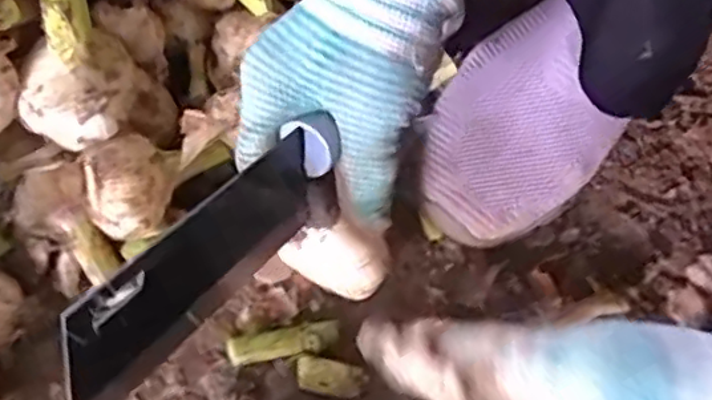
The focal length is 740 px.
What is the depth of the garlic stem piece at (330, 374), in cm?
39.3
